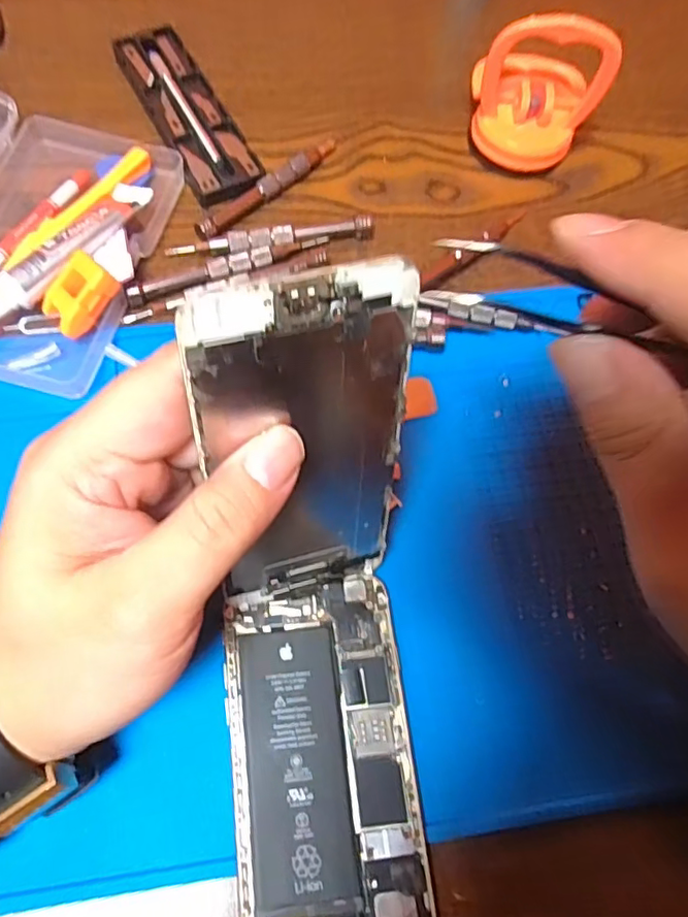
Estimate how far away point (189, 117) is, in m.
0.34
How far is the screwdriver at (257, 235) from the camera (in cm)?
31.1
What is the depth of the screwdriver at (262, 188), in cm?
32.2
